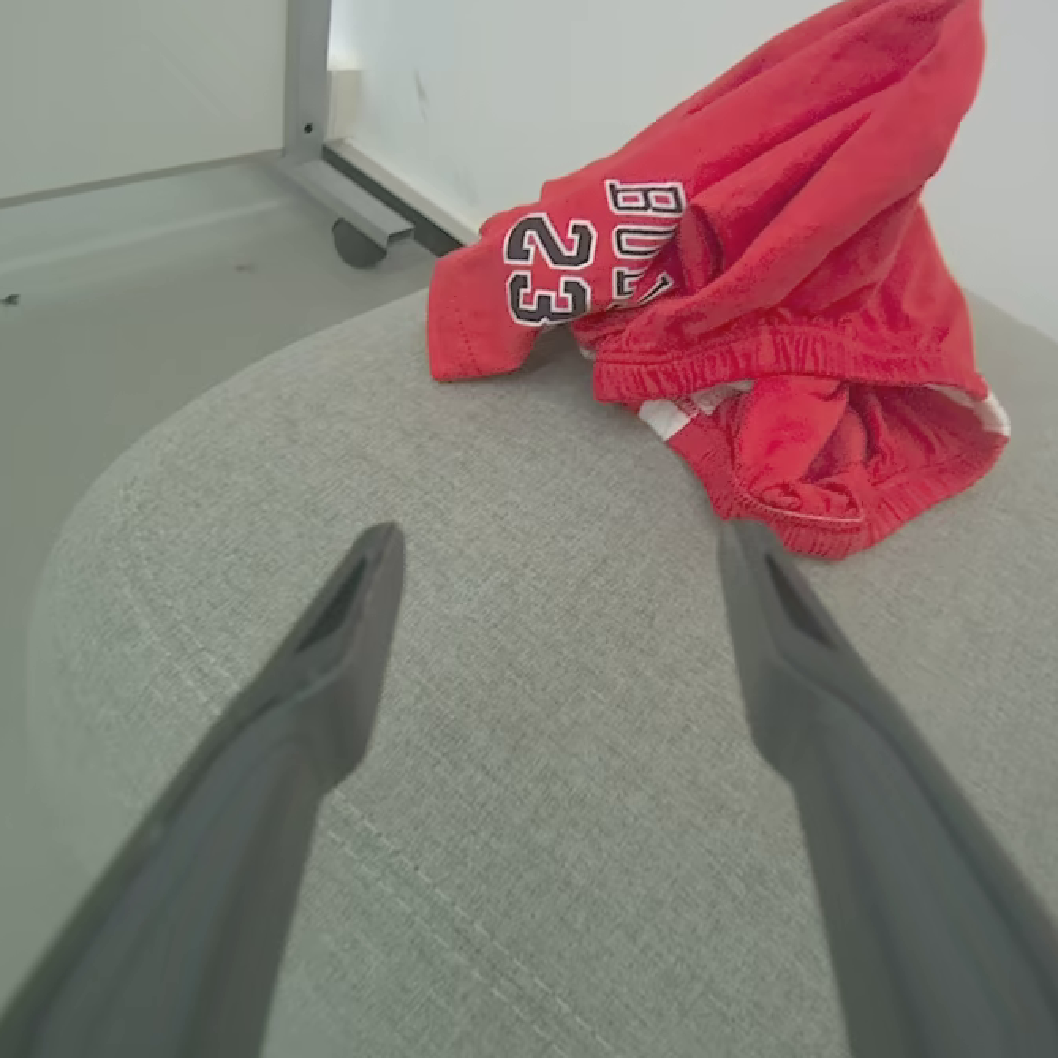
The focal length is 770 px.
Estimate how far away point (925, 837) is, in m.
0.065
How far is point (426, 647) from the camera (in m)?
0.229
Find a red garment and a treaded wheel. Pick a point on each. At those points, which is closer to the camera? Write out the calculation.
Red garment: pixel (734, 261), depth ≈ 24.4 cm
Treaded wheel: pixel (361, 253), depth ≈ 98.4 cm
Compare the depths: 24.4 < 98.4
Closer: red garment
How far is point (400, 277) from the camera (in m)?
0.978
